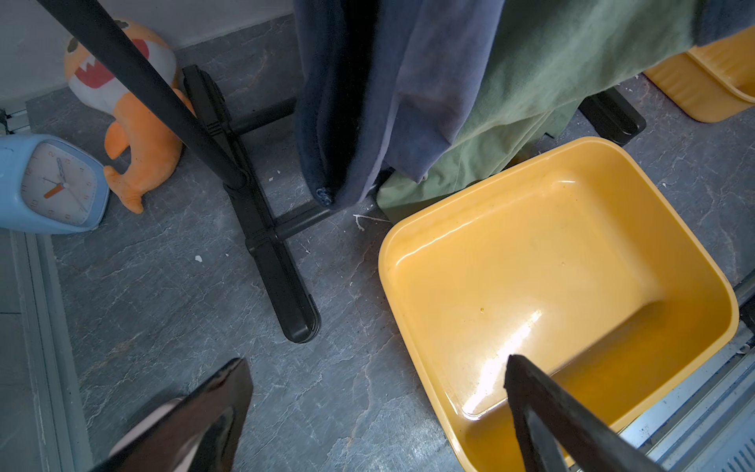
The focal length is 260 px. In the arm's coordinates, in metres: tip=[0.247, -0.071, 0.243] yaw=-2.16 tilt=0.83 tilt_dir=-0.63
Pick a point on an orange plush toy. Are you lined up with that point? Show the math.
Orange plush toy: pixel (135, 135)
Going straight down, the gripper lands at: (368, 345)
Error right in the picture ≈ -0.285 m
Error up in the picture ≈ 0.225 m
Picture right, in the arm's axes = (cos(yaw), sin(yaw)) = (cos(-2.16), sin(-2.16)) = (-0.556, -0.831)
Picture up, in the arm's axes = (-sin(yaw), cos(yaw)) = (0.831, -0.556)
Move = error right × picture right + error up × picture up = -0.285 × (-0.556, -0.831) + 0.225 × (0.831, -0.556) = (0.345, 0.112) m
Goal = tip + move = (0.247, -0.071) + (0.345, 0.112) = (0.592, 0.041) m
Distance to move = √(0.345² + 0.112²) = 0.363 m
Lined up (within 0.02 m)? 0.363 ≥ 0.02, so no
